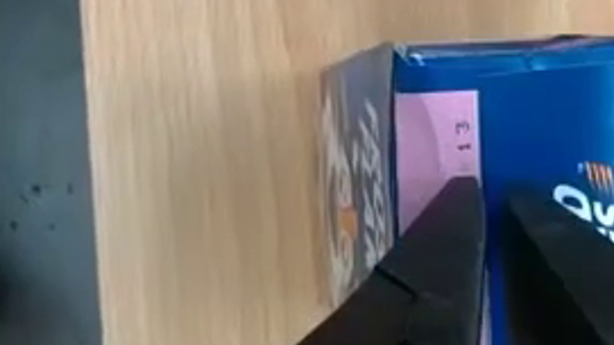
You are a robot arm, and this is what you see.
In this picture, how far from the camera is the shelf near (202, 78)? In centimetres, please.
Approximately 22.5 cm
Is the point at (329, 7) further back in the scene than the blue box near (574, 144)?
Yes
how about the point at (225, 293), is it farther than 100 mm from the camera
Yes
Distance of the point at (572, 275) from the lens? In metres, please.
Approximately 0.073 m
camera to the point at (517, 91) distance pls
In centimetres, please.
Approximately 10.6 cm
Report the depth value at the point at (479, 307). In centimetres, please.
Approximately 7.8 cm
